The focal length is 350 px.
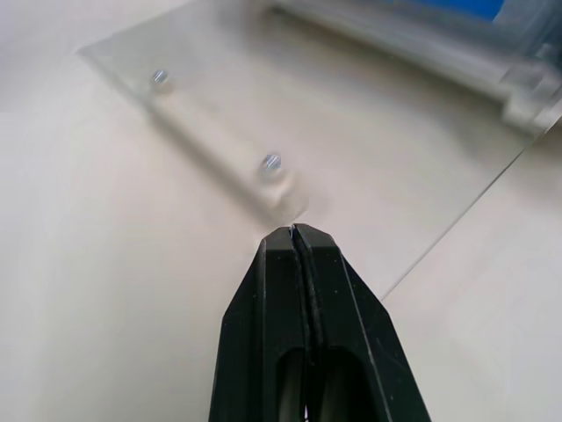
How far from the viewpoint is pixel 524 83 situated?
5.90 inches

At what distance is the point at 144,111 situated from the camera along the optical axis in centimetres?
21.7

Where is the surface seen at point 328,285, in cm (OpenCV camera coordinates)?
(1.0, 1.4, 6.5)

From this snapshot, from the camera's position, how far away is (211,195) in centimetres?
16.7

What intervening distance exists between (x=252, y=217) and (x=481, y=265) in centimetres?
9.4

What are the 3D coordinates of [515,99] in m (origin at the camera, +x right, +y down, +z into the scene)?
(0.103, -0.047, 0.148)

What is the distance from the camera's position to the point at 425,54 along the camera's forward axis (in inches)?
6.64

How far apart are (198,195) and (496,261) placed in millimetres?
131

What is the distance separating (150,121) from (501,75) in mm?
186

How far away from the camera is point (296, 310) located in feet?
0.201

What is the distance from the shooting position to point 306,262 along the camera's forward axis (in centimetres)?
7.0

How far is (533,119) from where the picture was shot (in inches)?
5.68

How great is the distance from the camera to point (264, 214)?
154mm

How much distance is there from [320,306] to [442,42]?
0.161 meters

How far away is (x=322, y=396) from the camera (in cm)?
6.1

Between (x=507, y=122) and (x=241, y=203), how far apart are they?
0.450 feet

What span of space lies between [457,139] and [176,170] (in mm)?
142

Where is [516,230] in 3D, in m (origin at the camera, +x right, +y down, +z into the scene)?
(0.097, 0.009, 0.138)
